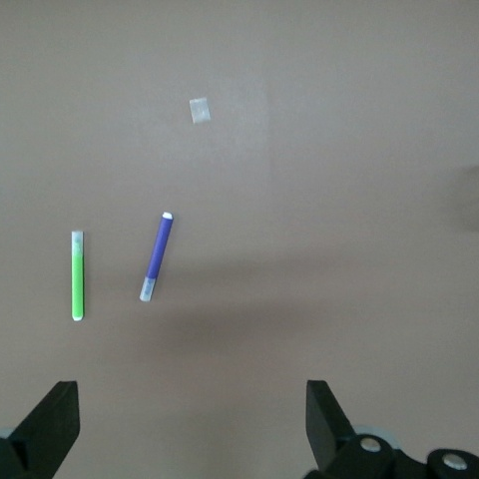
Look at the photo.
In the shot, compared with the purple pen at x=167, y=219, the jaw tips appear lower.
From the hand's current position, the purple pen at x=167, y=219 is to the left.
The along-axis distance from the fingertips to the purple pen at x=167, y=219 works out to 15in.
